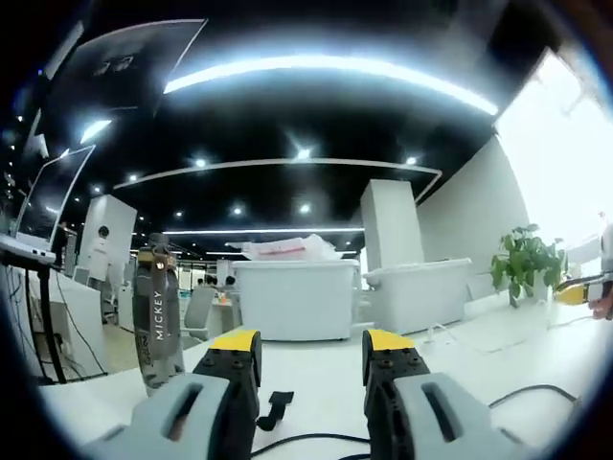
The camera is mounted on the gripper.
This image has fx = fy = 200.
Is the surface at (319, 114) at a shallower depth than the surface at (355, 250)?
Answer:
yes
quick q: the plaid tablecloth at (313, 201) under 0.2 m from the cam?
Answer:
not found
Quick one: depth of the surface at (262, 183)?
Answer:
about 3.59 m
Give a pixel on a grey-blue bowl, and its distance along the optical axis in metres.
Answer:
not visible
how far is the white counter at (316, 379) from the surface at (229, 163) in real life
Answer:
about 3.17 m
